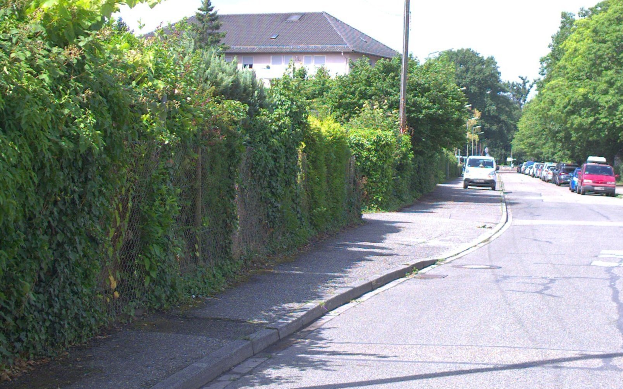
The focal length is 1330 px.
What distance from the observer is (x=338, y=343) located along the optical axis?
11.8 meters

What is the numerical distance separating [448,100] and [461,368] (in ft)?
125

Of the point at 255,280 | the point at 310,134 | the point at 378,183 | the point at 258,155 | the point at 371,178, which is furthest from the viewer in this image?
the point at 378,183

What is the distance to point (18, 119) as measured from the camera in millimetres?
7470

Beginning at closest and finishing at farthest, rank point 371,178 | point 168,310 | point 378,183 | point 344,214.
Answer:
1. point 168,310
2. point 344,214
3. point 371,178
4. point 378,183

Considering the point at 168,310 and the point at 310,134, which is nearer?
the point at 168,310

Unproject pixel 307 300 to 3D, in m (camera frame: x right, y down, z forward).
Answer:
(-0.04, 1.11, 14.06)

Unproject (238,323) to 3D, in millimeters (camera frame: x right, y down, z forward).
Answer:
(-658, 1154, 11963)

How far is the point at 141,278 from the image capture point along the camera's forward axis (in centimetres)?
1204

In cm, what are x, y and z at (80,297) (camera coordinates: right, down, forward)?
(-162, 71, 929)

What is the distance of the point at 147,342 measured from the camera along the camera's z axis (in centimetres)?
1047

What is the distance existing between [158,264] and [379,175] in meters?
24.8

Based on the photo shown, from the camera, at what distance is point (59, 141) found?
809cm

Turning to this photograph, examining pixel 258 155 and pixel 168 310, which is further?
pixel 258 155

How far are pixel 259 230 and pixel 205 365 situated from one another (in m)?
7.95

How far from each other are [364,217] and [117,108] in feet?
66.4

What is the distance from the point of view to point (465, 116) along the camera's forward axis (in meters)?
47.8

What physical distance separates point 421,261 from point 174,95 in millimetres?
9705

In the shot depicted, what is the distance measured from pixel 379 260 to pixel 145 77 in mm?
10190

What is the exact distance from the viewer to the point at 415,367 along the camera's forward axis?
34.0 feet

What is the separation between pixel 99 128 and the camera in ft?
28.2

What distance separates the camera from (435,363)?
34.8ft

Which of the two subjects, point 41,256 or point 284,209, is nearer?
point 41,256
